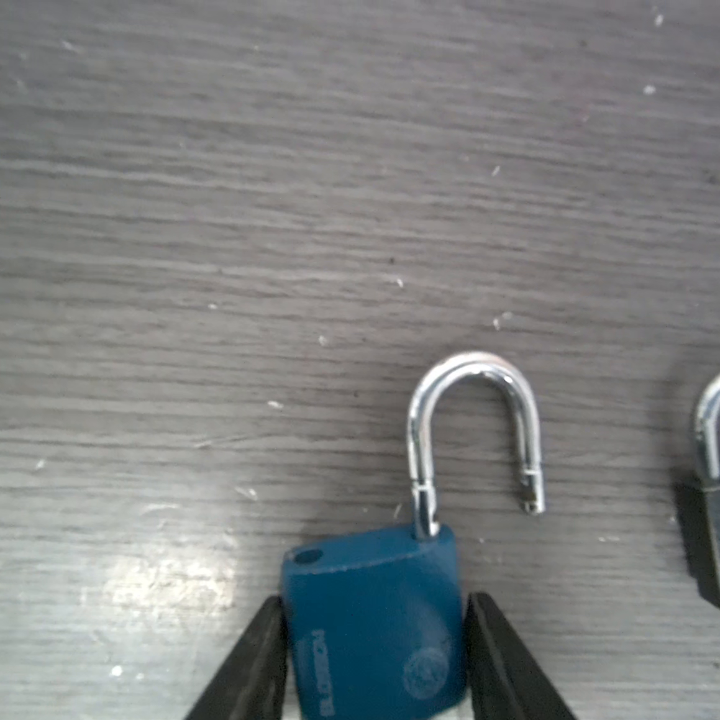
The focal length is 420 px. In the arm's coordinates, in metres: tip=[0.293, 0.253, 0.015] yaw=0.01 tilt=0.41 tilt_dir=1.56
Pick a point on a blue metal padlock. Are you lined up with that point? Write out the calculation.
Blue metal padlock: pixel (364, 575)
Spot straight below the gripper: (374, 615)
Error right in the picture ≈ -0.002 m
Error up in the picture ≈ 0.014 m
Picture right, in the arm's axes = (cos(yaw), sin(yaw)) = (cos(0.01), sin(0.01)) = (1.000, 0.010)
Picture up, in the arm's axes = (-sin(yaw), cos(yaw)) = (-0.010, 1.000)
Move = error right × picture right + error up × picture up = -0.002 × (1.000, 0.010) + 0.014 × (-0.010, 1.000) = (-0.002, 0.014) m
New position = tip + move = (0.293, 0.253) + (-0.002, 0.014) = (0.291, 0.267) m
Length of the move = √((-0.002)² + 0.014²) = 0.014 m
Lined up (within 0.02 m)? 0.014 < 0.02, so yes
